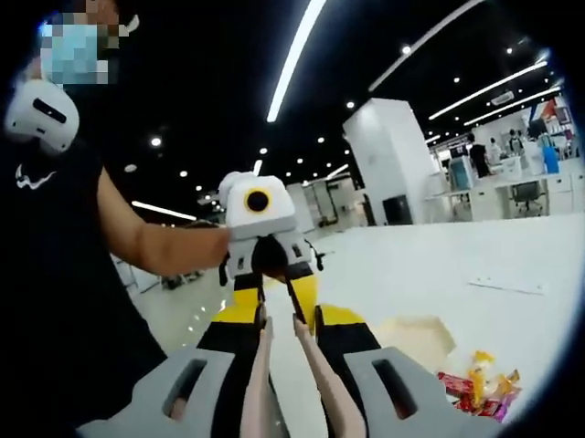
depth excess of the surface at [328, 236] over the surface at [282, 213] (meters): 1.8
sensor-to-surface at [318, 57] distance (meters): 1.8
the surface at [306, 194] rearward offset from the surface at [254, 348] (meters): 5.7
